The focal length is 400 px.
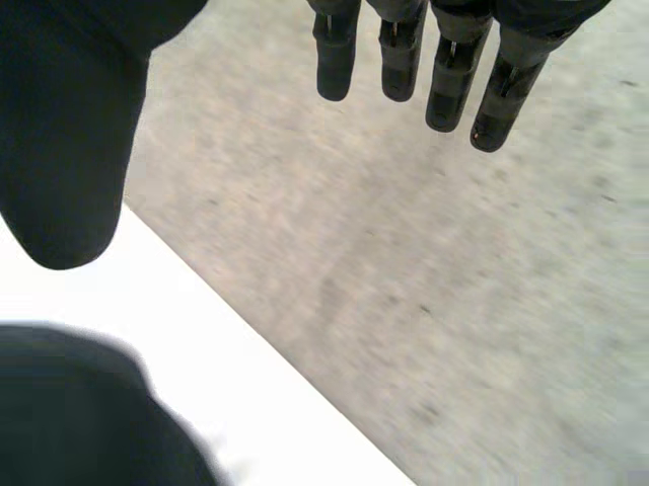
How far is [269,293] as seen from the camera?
560 millimetres

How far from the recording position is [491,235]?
0.47m

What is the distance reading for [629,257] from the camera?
1.392 ft

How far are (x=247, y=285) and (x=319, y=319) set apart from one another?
0.12 meters

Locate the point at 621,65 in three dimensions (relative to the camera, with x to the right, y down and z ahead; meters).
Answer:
(0.347, -0.202, 0.458)

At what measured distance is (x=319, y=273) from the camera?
1.772 ft

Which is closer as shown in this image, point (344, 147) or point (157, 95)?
point (344, 147)

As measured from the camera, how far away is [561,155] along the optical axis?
463 mm

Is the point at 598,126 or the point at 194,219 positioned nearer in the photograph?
the point at 598,126

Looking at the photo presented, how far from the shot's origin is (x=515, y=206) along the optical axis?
471mm

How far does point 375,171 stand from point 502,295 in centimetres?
22.1

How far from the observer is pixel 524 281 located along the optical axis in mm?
455

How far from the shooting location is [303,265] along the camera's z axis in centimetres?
55.0

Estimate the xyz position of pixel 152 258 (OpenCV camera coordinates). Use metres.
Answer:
(-0.235, 0.026, 0.557)

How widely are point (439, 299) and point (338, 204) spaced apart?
182mm

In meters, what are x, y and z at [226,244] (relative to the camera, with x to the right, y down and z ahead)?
(-0.141, 0.007, 0.597)

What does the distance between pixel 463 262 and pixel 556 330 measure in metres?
0.12

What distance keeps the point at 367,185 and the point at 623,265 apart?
0.30m

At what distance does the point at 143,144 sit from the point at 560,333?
67.9cm

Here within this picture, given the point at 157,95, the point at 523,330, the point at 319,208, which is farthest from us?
the point at 157,95

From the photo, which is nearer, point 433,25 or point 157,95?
point 433,25

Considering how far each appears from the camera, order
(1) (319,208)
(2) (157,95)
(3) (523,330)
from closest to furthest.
(3) (523,330) < (1) (319,208) < (2) (157,95)

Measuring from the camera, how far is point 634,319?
41.4 cm
